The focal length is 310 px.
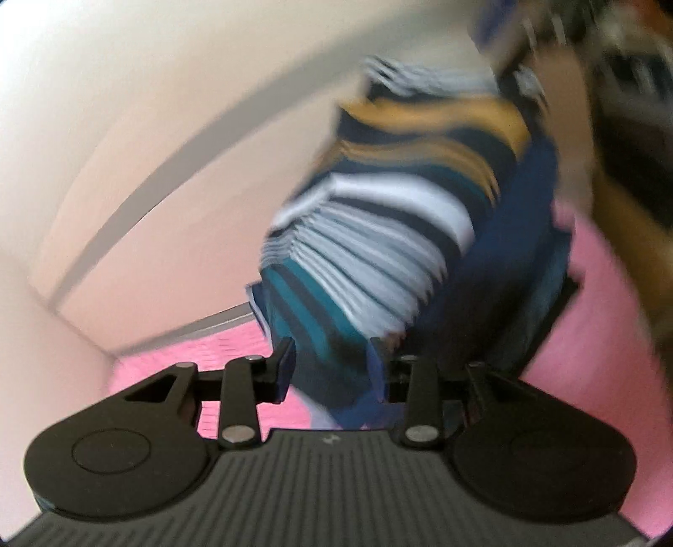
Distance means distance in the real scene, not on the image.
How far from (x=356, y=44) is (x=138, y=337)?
41.17 inches

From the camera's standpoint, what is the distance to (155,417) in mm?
62

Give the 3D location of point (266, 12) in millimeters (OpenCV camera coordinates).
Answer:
(-88, -336, 293)

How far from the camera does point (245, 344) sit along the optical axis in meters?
0.64

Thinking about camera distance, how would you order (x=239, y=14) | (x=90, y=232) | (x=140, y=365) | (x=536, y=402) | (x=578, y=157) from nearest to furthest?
(x=536, y=402)
(x=239, y=14)
(x=578, y=157)
(x=90, y=232)
(x=140, y=365)

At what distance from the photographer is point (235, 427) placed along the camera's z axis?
6.4 cm

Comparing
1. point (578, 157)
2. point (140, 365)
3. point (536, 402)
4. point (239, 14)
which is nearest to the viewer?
point (536, 402)

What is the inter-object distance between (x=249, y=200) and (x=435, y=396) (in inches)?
19.50

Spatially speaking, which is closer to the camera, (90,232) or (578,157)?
(578,157)

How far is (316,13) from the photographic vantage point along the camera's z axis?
0.966ft

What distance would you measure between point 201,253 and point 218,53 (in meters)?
0.40

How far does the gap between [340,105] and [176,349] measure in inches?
28.72

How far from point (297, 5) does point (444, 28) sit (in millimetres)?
191

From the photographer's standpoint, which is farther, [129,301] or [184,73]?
[129,301]

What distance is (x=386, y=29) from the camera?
30.6cm

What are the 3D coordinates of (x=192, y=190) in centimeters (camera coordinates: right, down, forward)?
(-24.6, -14.6, 49.6)

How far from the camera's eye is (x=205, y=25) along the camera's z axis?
11.88 inches

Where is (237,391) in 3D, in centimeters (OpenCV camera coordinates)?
(-2.7, 3.3, 8.1)

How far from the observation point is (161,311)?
780 mm

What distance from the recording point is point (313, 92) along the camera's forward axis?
37.9 centimetres

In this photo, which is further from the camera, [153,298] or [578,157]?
[153,298]

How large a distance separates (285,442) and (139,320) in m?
0.97

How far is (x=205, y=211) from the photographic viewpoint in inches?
20.88
